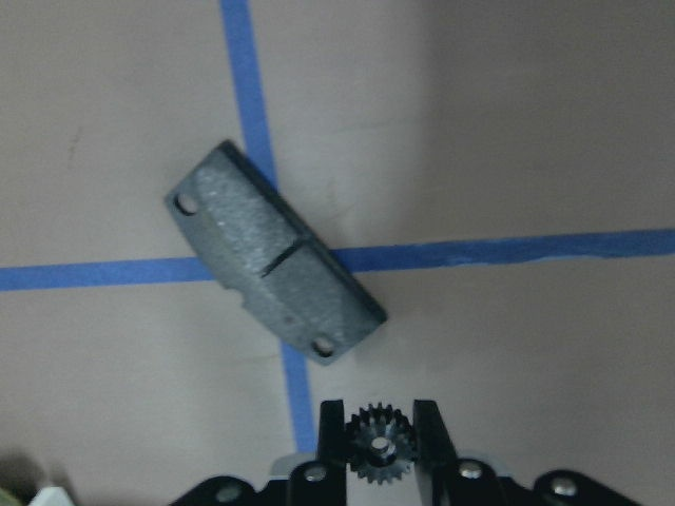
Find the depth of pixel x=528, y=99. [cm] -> roughly 16.8 cm
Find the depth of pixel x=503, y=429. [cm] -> roughly 20.5 cm
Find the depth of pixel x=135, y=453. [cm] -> roughly 21.9 cm
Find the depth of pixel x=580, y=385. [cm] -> roughly 19.7 cm
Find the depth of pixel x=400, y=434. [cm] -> roughly 13.5 cm
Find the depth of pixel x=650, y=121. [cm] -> roughly 16.8 cm
